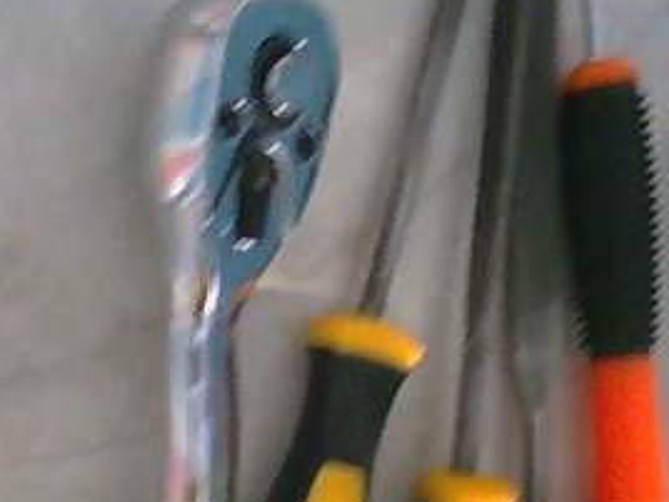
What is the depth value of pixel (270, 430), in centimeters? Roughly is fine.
Close to 16 centimeters.
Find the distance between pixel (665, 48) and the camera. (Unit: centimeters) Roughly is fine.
Around 18 centimeters.
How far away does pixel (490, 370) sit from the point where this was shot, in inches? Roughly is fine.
Estimated at 7 inches.
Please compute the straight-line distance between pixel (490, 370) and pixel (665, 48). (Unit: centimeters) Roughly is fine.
It comes to 6 centimeters.
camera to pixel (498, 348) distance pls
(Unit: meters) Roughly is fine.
It's 0.17 meters away.
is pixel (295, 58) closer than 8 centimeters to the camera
no
